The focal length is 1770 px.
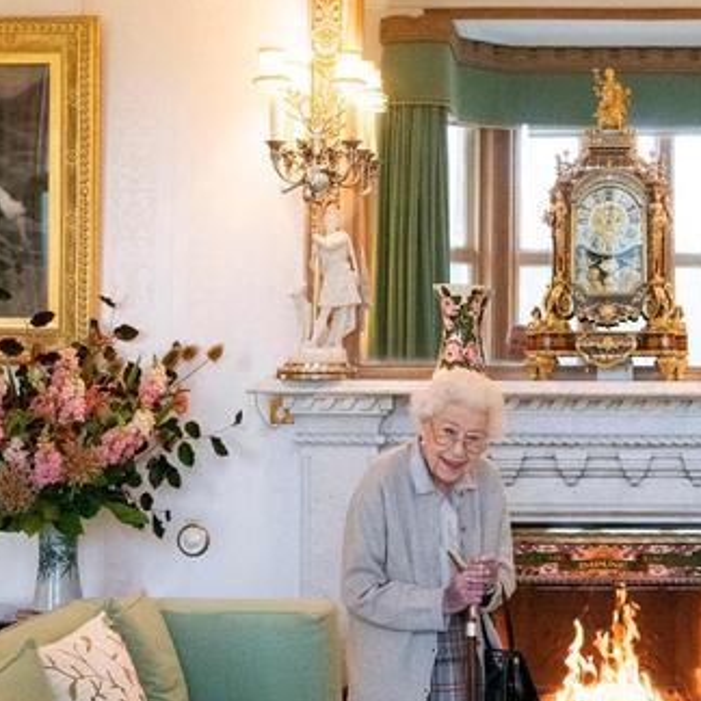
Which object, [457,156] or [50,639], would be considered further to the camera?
[457,156]

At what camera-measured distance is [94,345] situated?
18.6 ft

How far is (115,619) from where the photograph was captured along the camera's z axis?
4556 mm

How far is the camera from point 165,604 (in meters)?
5.02

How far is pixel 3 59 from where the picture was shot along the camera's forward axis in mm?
5980

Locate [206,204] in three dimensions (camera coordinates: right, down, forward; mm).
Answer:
(-484, -491, 5963)

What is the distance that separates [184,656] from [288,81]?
192cm

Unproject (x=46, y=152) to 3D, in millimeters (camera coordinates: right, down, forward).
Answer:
(-1025, -668, 5986)

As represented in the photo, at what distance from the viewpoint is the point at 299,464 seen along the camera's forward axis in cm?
589

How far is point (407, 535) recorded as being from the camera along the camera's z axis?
13.2ft

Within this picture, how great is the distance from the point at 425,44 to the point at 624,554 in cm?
184

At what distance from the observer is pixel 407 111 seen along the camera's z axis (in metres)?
5.99

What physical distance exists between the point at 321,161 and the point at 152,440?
3.45ft

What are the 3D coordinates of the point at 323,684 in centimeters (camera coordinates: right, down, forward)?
(-7, 93, 490)

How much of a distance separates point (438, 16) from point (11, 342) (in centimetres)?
182

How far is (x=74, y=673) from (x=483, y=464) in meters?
1.06

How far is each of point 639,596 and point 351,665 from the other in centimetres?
215

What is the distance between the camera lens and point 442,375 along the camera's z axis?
4.01 m

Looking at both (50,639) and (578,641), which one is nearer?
(50,639)

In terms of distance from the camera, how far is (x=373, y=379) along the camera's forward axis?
233 inches
